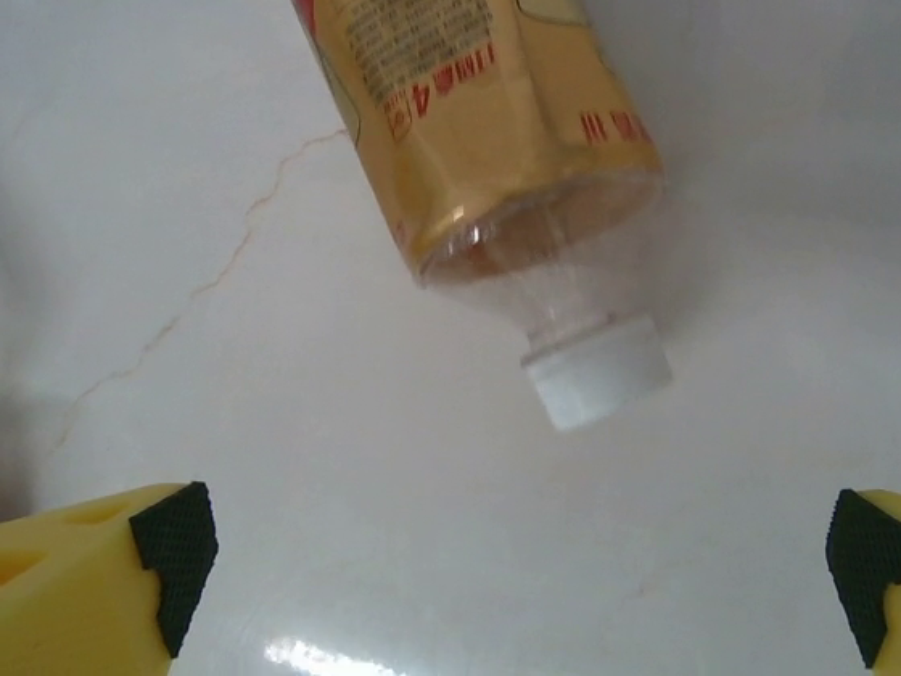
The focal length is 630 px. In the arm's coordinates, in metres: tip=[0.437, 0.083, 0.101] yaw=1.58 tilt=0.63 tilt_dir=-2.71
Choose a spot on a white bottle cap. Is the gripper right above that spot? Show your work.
White bottle cap: pixel (596, 374)
Spot straight below the gripper: (606, 442)
Error right in the picture ≈ 0.005 m
Error up in the picture ≈ 0.020 m
Picture right, in the arm's axes = (cos(yaw), sin(yaw)) = (cos(1.58), sin(1.58)) = (-0.009, 1.000)
Picture up, in the arm's axes = (-sin(yaw), cos(yaw)) = (-1.000, -0.009)
Move = error right × picture right + error up × picture up = 0.005 × (-0.009, 1.000) + 0.020 × (-1.000, -0.009) = (-0.020, 0.005) m
Goal = tip + move = (0.437, 0.083) + (-0.020, 0.005) = (0.417, 0.088) m
Distance to move = √((-0.020)² + 0.005²) = 0.021 m
Lined up (within 0.02 m)? 0.021 ≥ 0.02, so no
